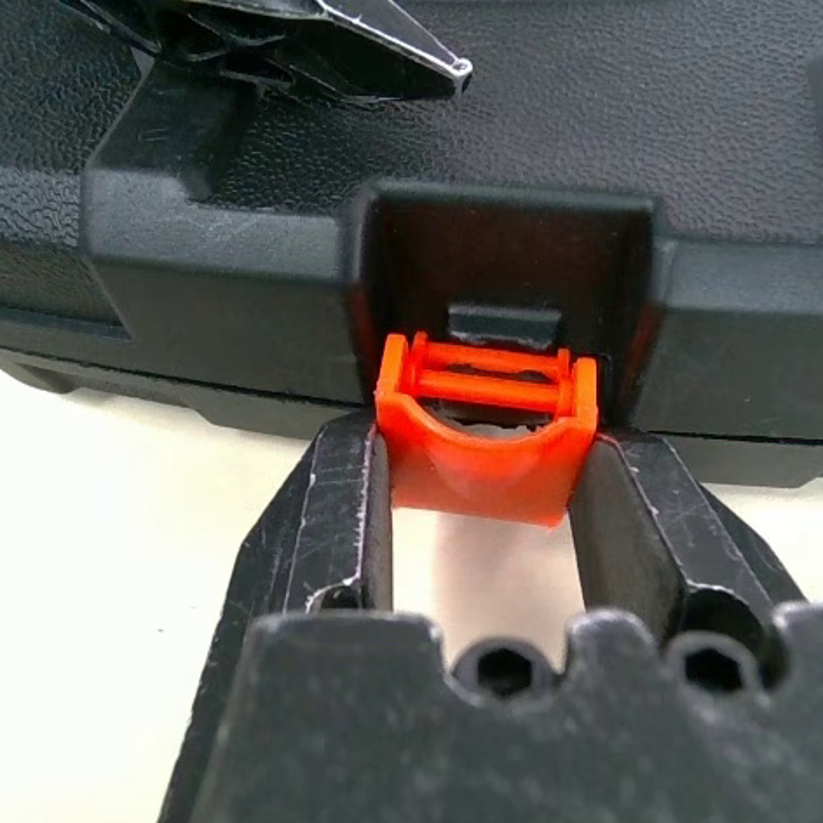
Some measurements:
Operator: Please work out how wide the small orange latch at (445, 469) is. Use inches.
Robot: About 1.1 in.
